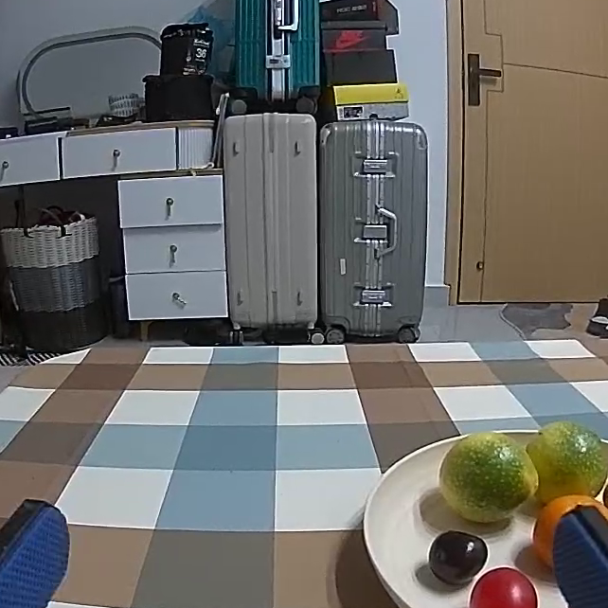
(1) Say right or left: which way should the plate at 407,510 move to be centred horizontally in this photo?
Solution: left
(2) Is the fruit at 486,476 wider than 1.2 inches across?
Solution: yes
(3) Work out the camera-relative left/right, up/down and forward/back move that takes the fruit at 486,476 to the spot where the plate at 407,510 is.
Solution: 1.6 inches to the left, 1.0 inches down, 1.1 inches forward
